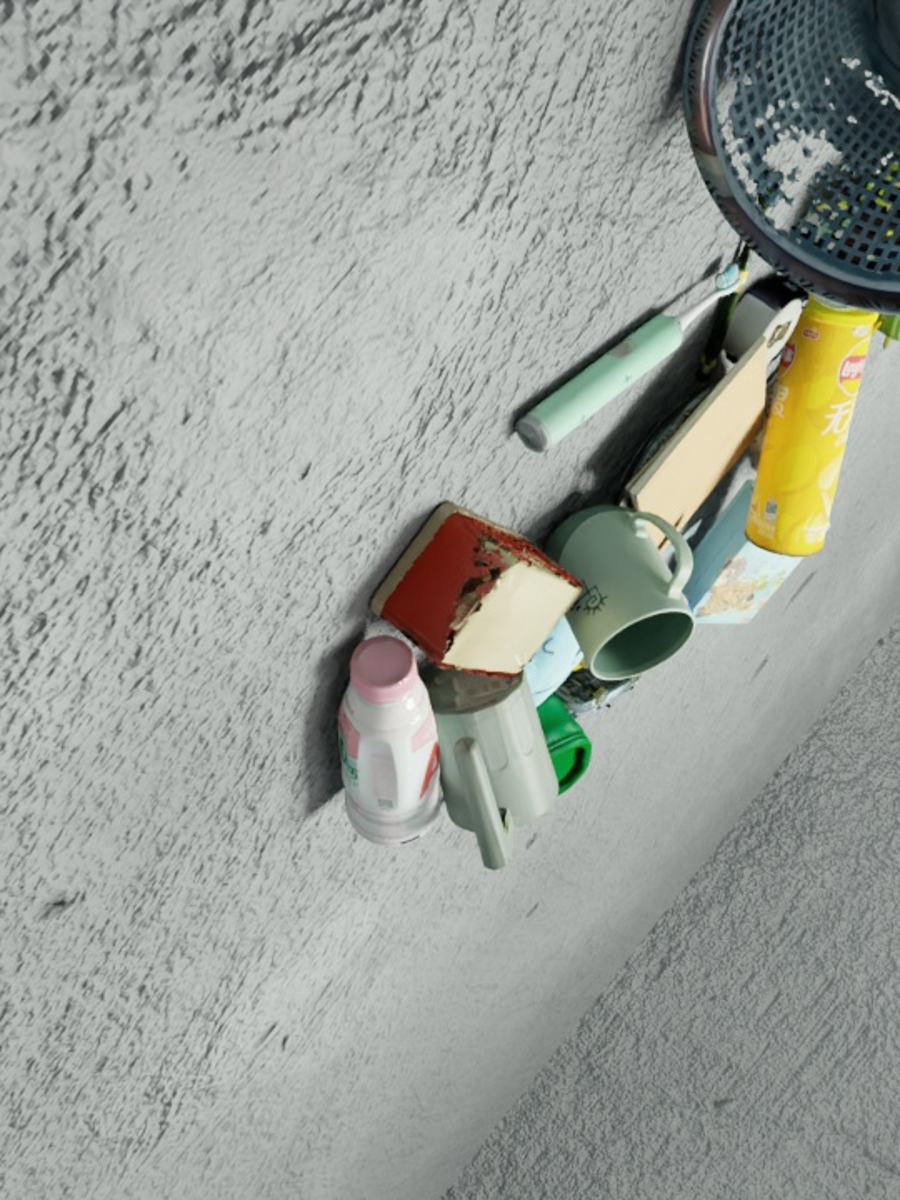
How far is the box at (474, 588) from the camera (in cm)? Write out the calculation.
Opposite edges: (408, 544), (540, 646)
Physical size parallel to the image plane ≈ 10.8 cm
Size in pixels = √((540 - 408)² + (646 - 544)²) = 167 px
Focal length ≈ 1530 px
Depth = focal length × physical size / size in pixels = 1530 × 10.8 / 167 = 98.9 cm
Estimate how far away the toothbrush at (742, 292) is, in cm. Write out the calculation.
Opposite edges: (703, 164), (700, 378)
Physical size parallel to the image plane ≈ 15.3 cm
Size in pixels = √((703 - 700)² + (378 - 164)²) = 214 px
Depth = focal length × physical size / size in pixels = 1530 × 15.3 / 214 = 109.4 cm
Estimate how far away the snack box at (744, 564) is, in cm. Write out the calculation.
Opposite edges: (750, 483), (700, 624)
Physical size parallel to the image plane ≈ 13.9 cm
Size in pixels = √((750 - 700)² + (624 - 483)²) = 150 px
Depth = focal length × physical size / size in pixels = 1530 × 13.9 / 150 = 141.8 cm
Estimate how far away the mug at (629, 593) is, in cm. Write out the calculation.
Opposite edges: (613, 505), (613, 682)
Physical size parallel to the image plane ≈ 12.7 cm
Size in pixels = 682 - 505 = 177 px
Depth = focal length × physical size / size in pixels = 1530 × 12.7 / 177 = 109.8 cm
